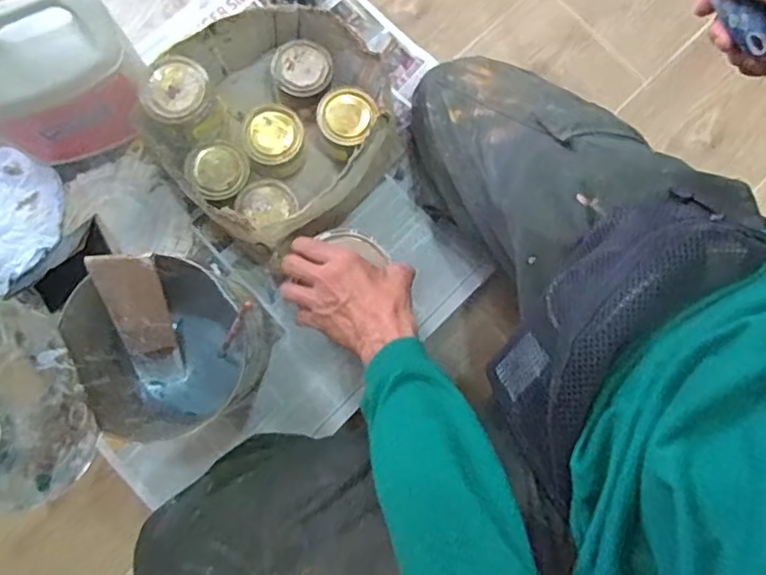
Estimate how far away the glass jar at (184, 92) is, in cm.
63.3
